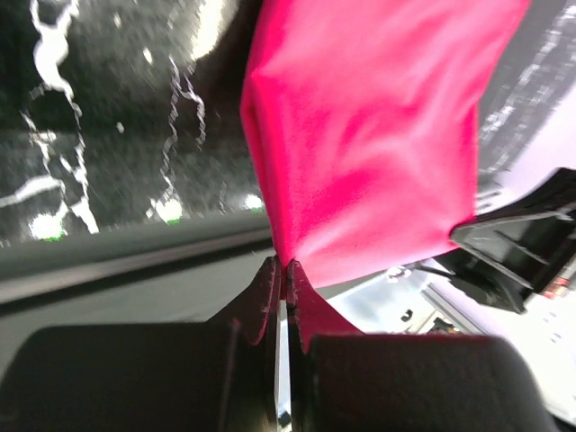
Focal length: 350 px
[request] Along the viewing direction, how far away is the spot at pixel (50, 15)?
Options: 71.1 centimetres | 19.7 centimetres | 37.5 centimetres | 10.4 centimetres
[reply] 10.4 centimetres
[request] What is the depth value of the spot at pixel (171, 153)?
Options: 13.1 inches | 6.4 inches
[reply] 6.4 inches
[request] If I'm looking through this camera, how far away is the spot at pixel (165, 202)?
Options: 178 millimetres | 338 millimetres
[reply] 178 millimetres
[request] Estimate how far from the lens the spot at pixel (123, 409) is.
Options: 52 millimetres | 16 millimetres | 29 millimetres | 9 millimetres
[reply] 29 millimetres
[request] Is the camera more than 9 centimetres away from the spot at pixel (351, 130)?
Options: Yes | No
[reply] Yes
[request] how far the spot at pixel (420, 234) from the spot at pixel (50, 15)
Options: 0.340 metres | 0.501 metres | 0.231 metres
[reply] 0.231 metres
